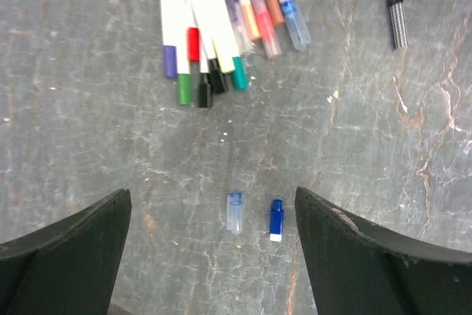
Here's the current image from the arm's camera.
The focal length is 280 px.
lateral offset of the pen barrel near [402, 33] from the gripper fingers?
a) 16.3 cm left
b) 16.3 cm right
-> b)
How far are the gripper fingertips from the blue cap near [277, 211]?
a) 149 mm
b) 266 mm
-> a)
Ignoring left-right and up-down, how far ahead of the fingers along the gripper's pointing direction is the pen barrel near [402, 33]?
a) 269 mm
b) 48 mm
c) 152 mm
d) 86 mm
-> c)
